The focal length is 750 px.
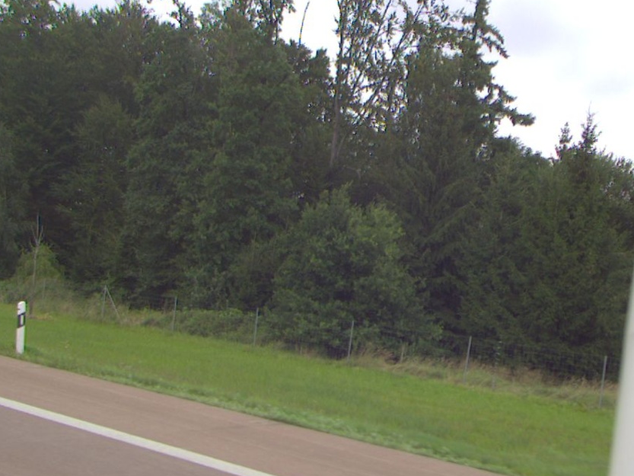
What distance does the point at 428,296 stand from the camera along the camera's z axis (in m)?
41.3

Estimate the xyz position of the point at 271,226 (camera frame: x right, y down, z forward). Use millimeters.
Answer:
(-2754, -649, 47644)

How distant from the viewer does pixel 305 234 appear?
130 feet

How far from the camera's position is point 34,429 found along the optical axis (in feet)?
24.9

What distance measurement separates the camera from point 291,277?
129ft

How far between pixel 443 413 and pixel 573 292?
63.2 feet

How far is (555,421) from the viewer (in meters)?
19.1

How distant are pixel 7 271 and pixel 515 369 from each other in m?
44.1

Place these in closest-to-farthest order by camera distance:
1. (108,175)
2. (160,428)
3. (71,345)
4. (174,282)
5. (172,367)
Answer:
1. (160,428)
2. (172,367)
3. (71,345)
4. (174,282)
5. (108,175)

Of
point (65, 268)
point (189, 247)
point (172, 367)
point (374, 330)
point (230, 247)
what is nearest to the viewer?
point (172, 367)

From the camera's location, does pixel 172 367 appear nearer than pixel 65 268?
Yes

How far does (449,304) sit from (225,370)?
985 inches

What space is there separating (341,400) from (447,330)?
22.8m

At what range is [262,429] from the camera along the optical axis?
9328 mm

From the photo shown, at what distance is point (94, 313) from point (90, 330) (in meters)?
11.4

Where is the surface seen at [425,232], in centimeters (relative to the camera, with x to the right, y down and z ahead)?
(654, -27, 4463)

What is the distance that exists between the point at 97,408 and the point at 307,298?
28.2 m

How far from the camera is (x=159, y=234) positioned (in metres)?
57.4

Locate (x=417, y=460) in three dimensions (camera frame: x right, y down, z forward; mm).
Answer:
(1162, 2462, 8413)

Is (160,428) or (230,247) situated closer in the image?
(160,428)

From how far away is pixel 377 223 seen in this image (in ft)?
135

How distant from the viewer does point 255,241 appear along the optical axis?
45944 millimetres

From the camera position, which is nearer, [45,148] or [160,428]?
[160,428]
